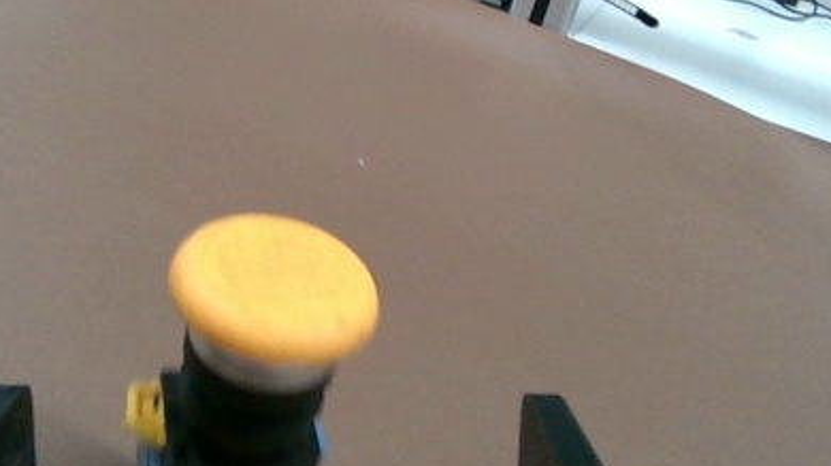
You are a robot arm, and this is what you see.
Please give the three-axis offset from the jaws to the button near (250, 407). Answer in centimetres. Round it.
Shift 0 centimeters left, 2 centimeters up and 2 centimeters back.
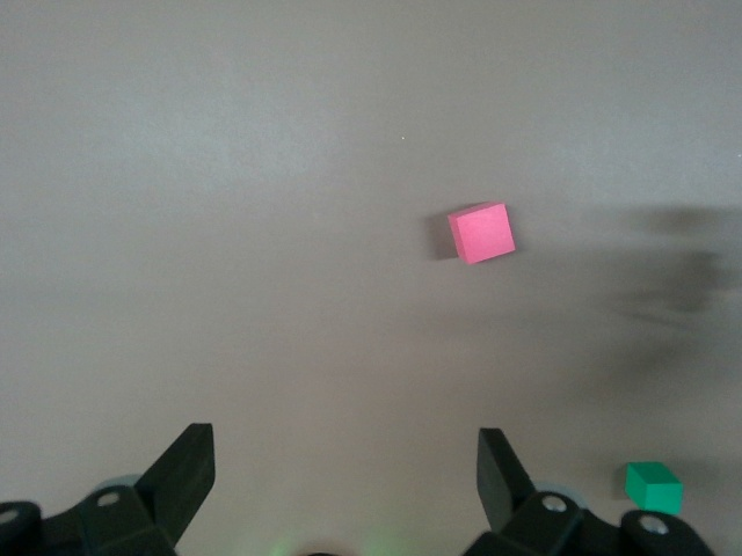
Please give the three-axis offset from the jaws to the red cube. Answer in centimetres. Round it.
Shift 14 centimeters right, 9 centimeters up and 38 centimeters forward.
